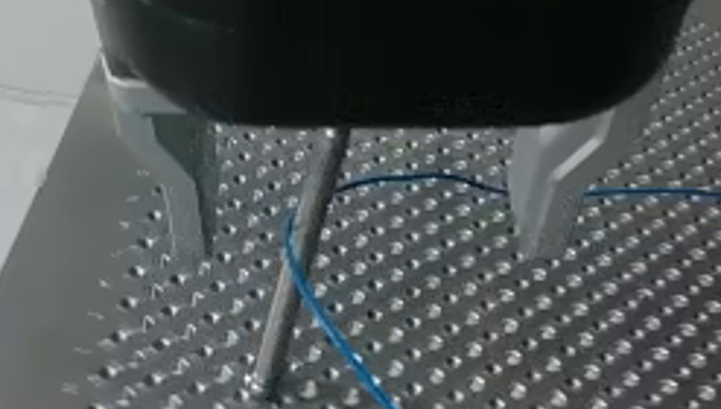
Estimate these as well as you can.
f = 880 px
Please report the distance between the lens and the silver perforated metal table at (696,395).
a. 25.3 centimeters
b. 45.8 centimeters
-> b. 45.8 centimeters
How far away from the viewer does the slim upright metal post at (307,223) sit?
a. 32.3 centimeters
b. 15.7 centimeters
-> a. 32.3 centimeters
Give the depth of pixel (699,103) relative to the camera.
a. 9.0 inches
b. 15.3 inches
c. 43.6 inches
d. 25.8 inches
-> d. 25.8 inches
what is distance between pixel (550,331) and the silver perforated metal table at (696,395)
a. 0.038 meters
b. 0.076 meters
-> b. 0.076 meters
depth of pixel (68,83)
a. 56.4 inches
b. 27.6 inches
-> a. 56.4 inches
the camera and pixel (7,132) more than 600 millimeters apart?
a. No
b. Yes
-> b. Yes
